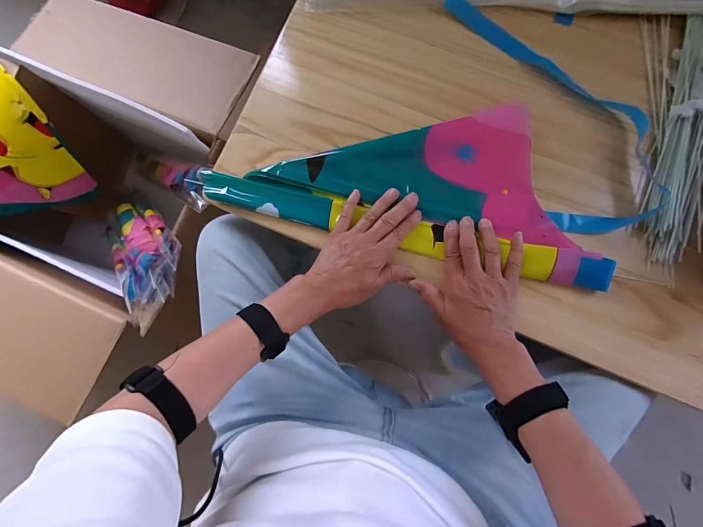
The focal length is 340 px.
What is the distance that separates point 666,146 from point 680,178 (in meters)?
0.05

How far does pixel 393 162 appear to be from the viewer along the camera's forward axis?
0.46 m

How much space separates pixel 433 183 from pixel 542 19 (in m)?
0.29

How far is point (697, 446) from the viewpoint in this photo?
2.946 feet

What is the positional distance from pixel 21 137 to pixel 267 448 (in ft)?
2.64

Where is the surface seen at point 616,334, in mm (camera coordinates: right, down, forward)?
(322, 86, 412)

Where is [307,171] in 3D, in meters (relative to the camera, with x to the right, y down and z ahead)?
(-0.060, -0.125, 0.471)

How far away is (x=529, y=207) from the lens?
17.49 inches

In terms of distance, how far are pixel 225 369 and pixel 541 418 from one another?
306 mm

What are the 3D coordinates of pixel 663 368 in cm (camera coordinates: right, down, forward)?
(36.7, 12.4, 39.9)

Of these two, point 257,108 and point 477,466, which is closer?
point 477,466

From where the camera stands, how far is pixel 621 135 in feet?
1.46

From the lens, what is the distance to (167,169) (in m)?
0.75

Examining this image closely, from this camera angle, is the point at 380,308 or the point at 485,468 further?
the point at 380,308

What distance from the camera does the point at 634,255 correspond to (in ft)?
1.42

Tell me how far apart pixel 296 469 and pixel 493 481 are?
220 millimetres

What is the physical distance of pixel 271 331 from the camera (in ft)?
1.17

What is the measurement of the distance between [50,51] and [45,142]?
23.5cm

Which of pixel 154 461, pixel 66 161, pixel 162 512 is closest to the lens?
pixel 162 512

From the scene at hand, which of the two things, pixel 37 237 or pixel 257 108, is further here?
pixel 37 237

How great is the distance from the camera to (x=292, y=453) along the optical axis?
0.36 m

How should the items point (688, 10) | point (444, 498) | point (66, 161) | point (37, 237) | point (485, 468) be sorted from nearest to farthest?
point (444, 498), point (485, 468), point (688, 10), point (66, 161), point (37, 237)

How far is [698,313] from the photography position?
16.14 inches
